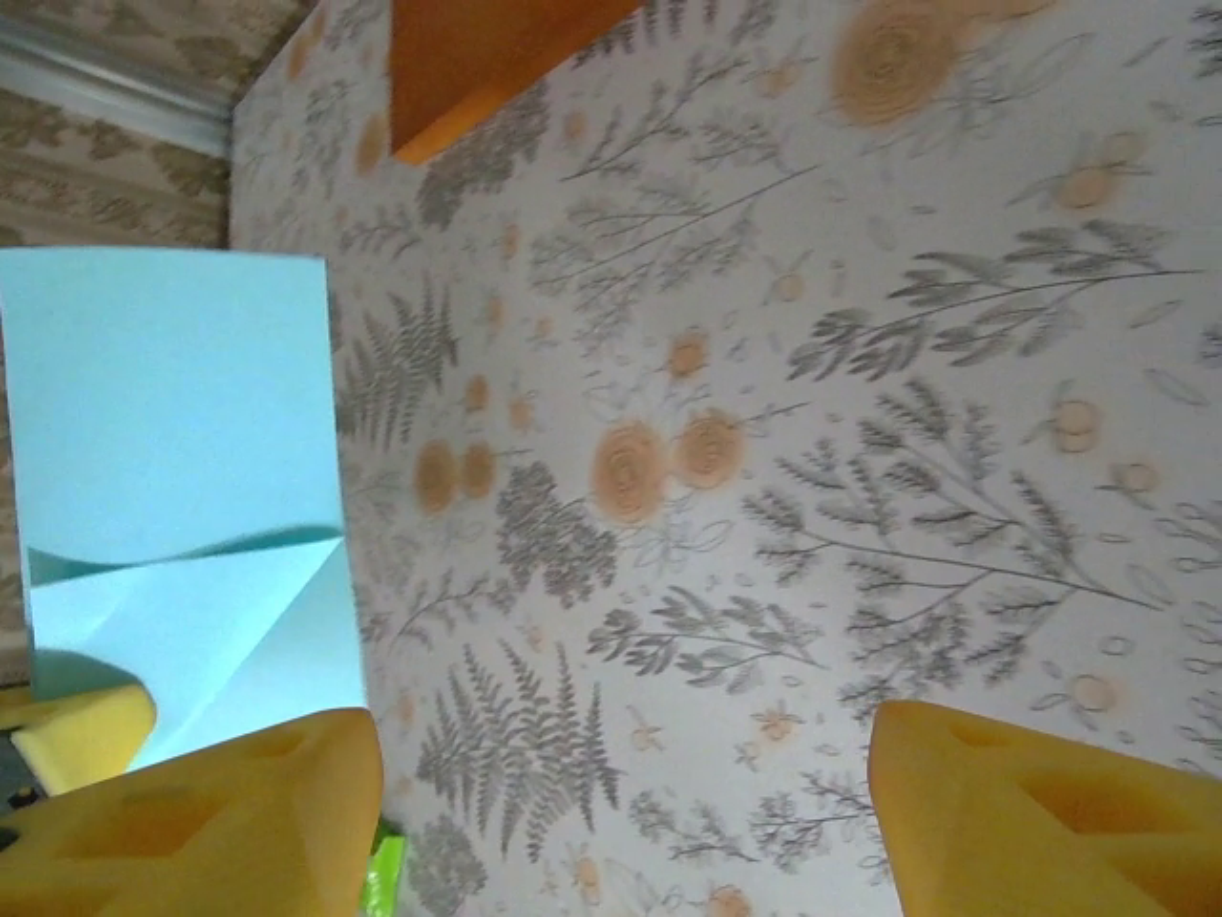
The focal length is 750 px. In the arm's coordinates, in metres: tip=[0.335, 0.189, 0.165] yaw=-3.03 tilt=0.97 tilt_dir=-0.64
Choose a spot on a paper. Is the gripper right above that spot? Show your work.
Paper: at (176, 440)
Going straight down, the gripper lands at: (1034, 648)
Gap right in the picture ≈ -0.193 m
Gap up in the picture ≈ 0.066 m
Picture right, in the arm's axes = (cos(yaw), sin(yaw)) = (cos(-3.03), sin(-3.03)) = (-0.994, -0.111)
Picture up, in the arm's axes = (-sin(yaw), cos(yaw)) = (0.111, -0.994)
Move = gap right * picture right + gap up * picture up = -0.193 * (-0.994, -0.111) + 0.066 * (0.111, -0.994) = (0.199, -0.044) m
Target = tip + move = (0.335, 0.189) + (0.199, -0.044) = (0.534, 0.145) m
Distance to move = sqrt(0.199^2 + (-0.044)^2) = 0.204 m
Lined up (within 0.02 m)? 0.204 >= 0.02, so no
